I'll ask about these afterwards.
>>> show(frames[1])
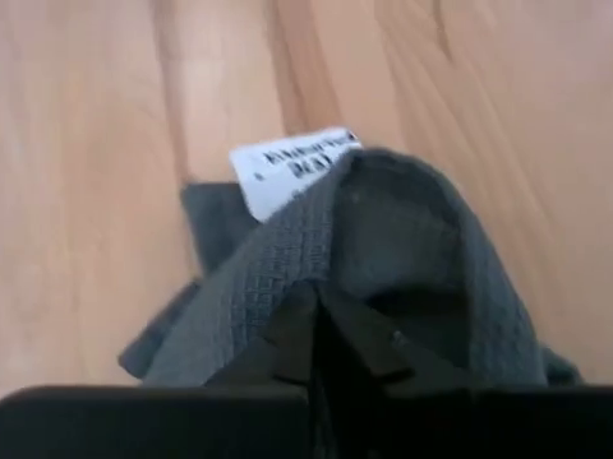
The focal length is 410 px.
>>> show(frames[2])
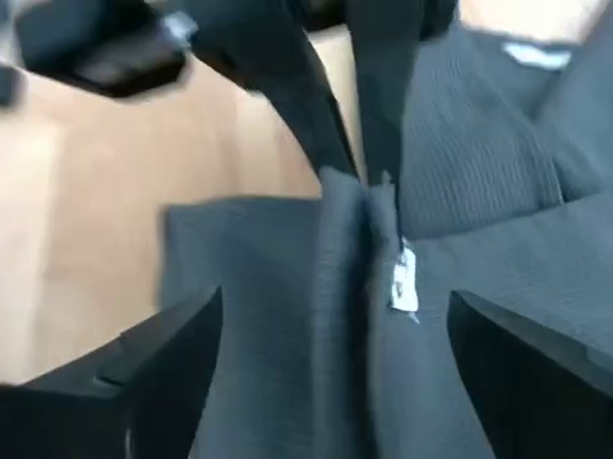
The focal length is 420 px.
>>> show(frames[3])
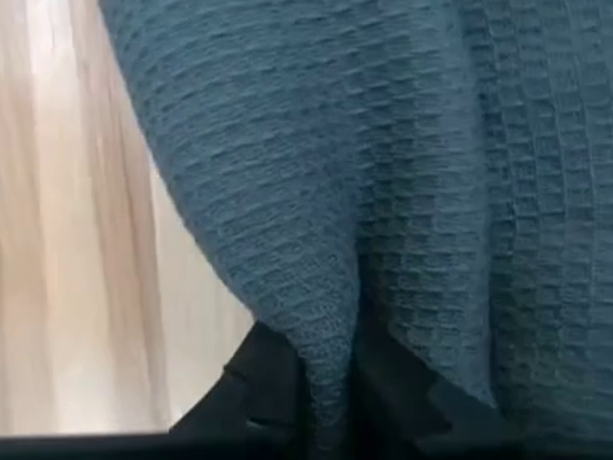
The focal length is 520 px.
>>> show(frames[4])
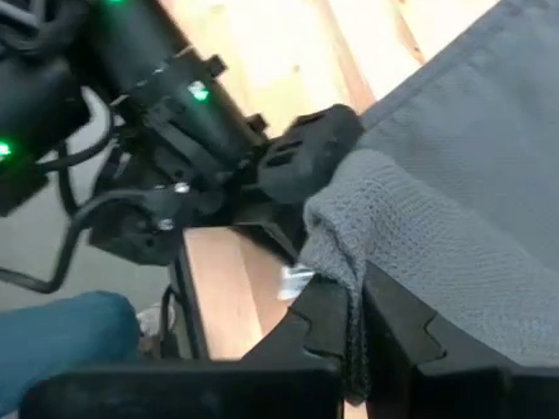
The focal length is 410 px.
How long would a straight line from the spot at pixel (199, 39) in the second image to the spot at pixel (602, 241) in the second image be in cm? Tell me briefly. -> Estimated: 18.7 centimeters.
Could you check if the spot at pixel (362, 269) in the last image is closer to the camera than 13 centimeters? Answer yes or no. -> Yes.
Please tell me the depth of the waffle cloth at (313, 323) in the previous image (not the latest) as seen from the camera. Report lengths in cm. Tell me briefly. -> 8.7 centimeters, roughly.
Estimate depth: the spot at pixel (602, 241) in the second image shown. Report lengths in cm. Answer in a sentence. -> It's about 18.7 centimeters away.
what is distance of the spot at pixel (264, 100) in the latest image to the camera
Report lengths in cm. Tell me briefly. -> About 35.5 centimeters from the camera.
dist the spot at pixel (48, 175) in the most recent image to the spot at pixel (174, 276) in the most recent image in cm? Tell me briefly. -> Around 15.6 centimeters.
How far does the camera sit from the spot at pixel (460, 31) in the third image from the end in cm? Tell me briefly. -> 27.4 centimeters.
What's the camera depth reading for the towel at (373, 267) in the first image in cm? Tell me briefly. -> Somewhere near 11.7 centimeters.
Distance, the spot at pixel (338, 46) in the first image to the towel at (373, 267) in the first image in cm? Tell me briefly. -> Roughly 11.9 centimeters in a straight line.
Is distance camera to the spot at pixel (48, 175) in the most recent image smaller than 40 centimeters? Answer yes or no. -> Yes.
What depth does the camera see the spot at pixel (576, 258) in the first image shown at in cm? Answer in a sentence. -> It's about 17.7 centimeters away.
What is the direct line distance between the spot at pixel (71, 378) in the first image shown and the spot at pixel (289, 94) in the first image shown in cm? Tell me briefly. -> approx 15.2 centimeters
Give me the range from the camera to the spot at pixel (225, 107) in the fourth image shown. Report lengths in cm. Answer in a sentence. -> It's 22.6 centimeters away.
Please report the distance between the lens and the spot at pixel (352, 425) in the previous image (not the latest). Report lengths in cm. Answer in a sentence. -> That's 8.1 centimeters.
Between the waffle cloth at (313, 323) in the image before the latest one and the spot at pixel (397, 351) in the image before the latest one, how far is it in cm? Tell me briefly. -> About 1.4 centimeters.
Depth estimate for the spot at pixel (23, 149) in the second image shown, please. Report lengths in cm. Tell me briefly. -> 20.9 centimeters, roughly.
